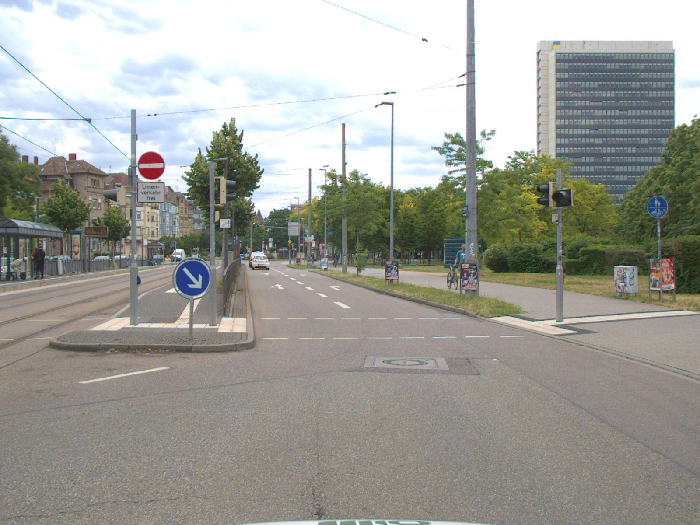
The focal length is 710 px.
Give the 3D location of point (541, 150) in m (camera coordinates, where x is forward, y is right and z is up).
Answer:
(77.48, 20.87, 11.62)

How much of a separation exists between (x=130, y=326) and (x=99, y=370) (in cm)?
576

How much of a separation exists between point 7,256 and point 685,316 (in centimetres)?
3314

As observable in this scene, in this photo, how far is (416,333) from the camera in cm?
1464

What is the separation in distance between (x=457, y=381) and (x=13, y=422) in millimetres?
5185

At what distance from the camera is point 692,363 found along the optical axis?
1028 cm

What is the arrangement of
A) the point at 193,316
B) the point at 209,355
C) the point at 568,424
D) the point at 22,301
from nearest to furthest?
the point at 568,424 → the point at 209,355 → the point at 193,316 → the point at 22,301

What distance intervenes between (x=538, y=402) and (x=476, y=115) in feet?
60.3

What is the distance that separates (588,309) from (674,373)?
29.5ft

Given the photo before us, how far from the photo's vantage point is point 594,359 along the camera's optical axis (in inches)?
434

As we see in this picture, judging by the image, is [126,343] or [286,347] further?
[286,347]

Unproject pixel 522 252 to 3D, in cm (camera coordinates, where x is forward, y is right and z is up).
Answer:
(5091, 1237, 69)

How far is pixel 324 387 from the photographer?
28.2 ft

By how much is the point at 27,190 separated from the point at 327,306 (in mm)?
47950

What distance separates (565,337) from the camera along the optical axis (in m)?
14.0

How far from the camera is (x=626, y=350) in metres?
11.9

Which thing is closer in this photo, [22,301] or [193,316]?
[193,316]

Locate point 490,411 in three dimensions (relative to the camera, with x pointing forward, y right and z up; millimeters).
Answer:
(7361, 1452, -1472)

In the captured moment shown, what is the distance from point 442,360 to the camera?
1094cm

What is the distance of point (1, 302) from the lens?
2344cm

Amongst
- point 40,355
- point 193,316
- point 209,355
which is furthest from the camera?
point 193,316

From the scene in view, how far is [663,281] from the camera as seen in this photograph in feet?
66.1

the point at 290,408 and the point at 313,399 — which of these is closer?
the point at 290,408
